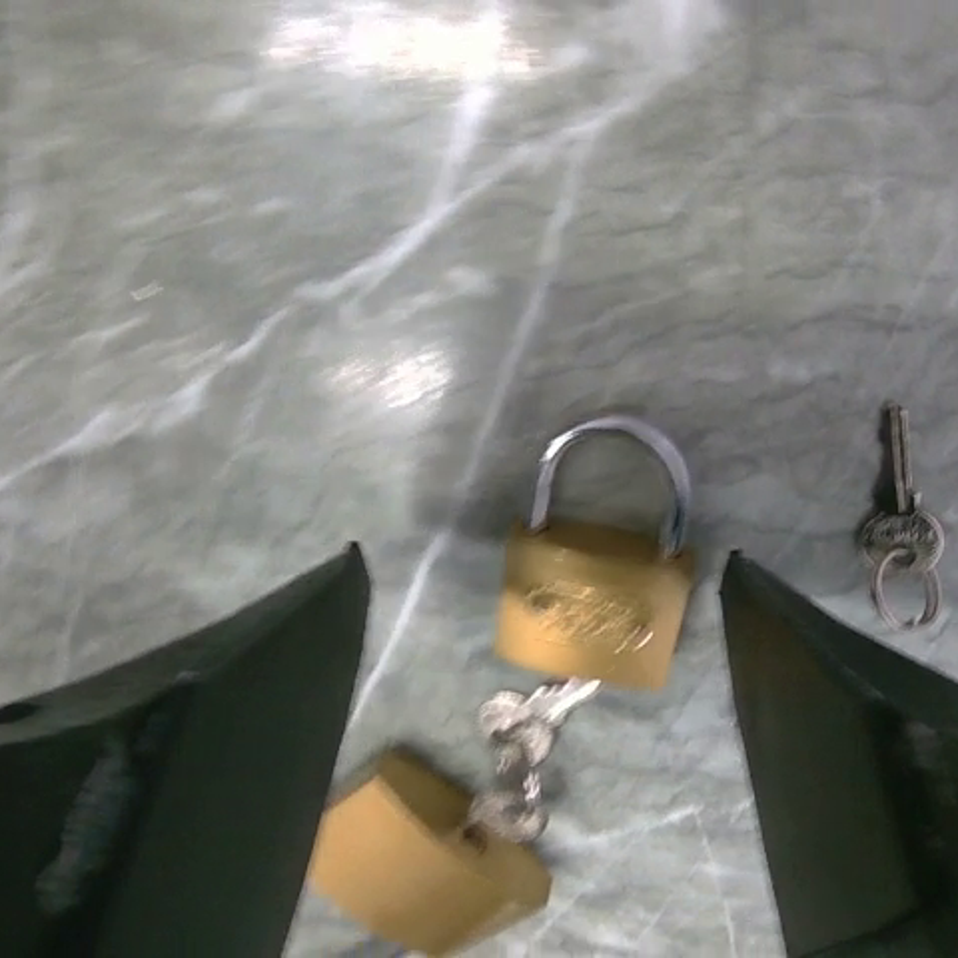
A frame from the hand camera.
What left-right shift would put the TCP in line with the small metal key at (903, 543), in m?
right 0.069
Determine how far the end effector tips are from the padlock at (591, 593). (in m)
0.011
